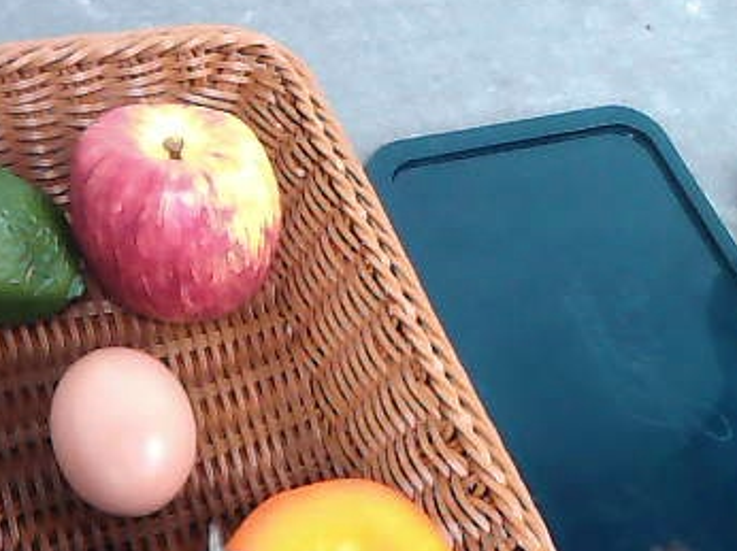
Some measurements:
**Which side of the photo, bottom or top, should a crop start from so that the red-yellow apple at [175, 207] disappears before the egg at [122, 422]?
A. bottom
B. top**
B.

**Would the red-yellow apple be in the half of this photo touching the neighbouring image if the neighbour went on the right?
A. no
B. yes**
A.

